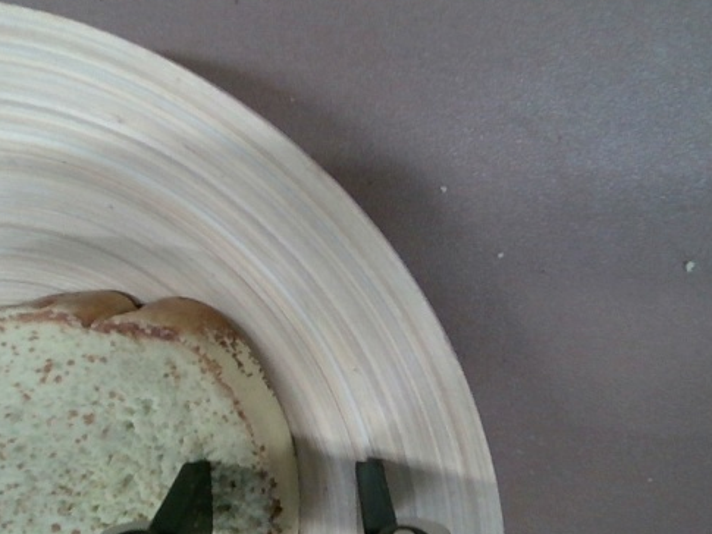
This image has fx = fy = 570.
Find the bread. Give the pixel, then the depth in cm. Not visible? Then just say 'can't see it'. -> column 37, row 430, 15.5 centimeters
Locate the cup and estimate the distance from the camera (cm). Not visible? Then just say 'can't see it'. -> can't see it
How far apart, point to point, are the spot at column 499, row 97 and the spot at column 706, row 446? Reply in plain English. -> The spot at column 499, row 97 and the spot at column 706, row 446 are 12.7 centimeters apart.
The spot at column 516, row 172 from the spot at column 673, row 508, distance? Reply in plain English. -> The real-world distance between the spot at column 516, row 172 and the spot at column 673, row 508 is approximately 12.1 centimeters.
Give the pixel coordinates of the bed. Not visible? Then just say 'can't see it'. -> can't see it
